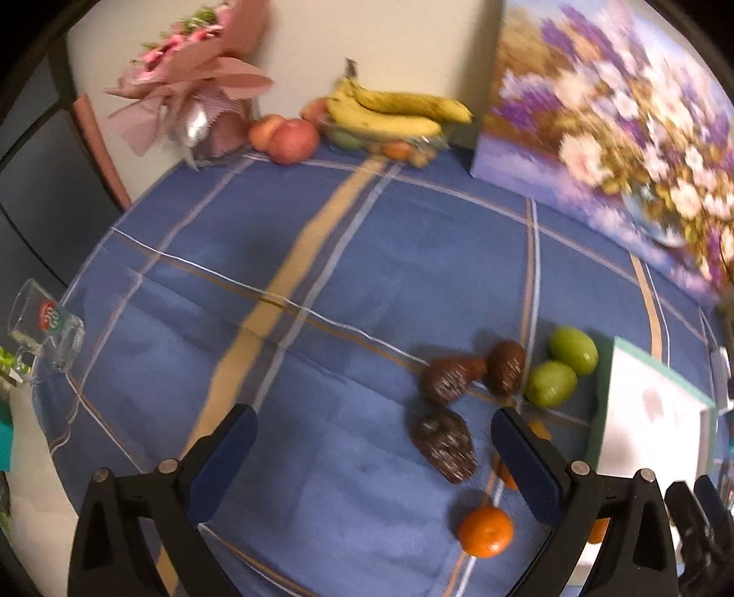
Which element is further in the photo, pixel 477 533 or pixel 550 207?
pixel 550 207

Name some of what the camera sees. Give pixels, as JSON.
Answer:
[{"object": "pink bouquet", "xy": [192, 87]}, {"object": "glass mug", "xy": [43, 331]}]

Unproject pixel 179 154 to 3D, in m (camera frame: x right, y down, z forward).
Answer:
(-0.389, -0.340, 0.396)

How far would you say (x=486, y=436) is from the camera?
0.19 metres

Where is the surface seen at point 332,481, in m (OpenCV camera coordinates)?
(-0.027, 0.111, 0.175)

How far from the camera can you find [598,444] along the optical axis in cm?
15.7

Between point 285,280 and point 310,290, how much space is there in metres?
0.03

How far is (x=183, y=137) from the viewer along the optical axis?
272 mm

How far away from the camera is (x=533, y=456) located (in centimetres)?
7.1

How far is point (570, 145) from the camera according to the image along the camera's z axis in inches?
9.64

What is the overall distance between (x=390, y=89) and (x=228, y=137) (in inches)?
10.67

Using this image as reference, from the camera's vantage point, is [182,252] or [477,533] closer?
[477,533]

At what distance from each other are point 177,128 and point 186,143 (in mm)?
54

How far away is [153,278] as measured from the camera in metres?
0.26

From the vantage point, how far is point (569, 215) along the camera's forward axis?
12.37 inches

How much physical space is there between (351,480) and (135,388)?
0.22m

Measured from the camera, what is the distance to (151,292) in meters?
0.25
